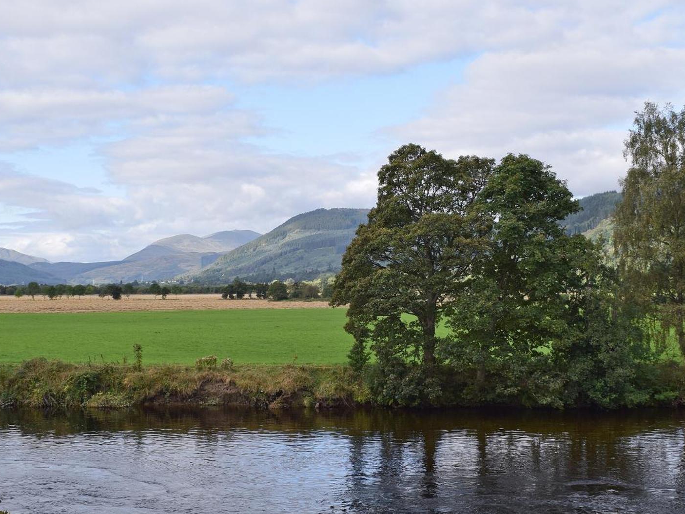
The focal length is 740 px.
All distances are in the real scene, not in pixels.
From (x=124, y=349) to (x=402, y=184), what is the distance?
34938 mm

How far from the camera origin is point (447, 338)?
4449cm

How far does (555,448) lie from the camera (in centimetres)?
3504

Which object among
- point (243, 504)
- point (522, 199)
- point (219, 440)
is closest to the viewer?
point (243, 504)

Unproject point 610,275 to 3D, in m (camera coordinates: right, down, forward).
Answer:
(15.79, 1.10, 44.22)

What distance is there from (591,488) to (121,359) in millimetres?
40389

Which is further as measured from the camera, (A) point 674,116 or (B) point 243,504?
(A) point 674,116

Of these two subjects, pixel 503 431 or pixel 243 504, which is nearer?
pixel 243 504

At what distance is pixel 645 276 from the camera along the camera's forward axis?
158ft

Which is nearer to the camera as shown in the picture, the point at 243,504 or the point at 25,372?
the point at 243,504

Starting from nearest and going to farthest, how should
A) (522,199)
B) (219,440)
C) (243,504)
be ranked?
(243,504), (219,440), (522,199)

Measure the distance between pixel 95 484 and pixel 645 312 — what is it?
34.4m

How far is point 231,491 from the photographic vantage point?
27630 millimetres

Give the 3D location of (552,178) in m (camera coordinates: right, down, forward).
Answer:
(12.53, -4.69, 44.89)

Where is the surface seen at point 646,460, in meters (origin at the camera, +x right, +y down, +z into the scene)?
(13.23, 8.87, 32.37)

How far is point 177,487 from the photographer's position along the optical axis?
28.2 metres

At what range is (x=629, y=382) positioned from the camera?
45066mm

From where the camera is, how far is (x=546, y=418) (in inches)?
1691

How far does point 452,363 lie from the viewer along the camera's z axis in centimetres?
4429

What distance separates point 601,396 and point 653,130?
1882 centimetres

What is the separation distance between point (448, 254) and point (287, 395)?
1418 centimetres

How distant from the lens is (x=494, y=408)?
4620 centimetres

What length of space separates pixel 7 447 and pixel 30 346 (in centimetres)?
3622
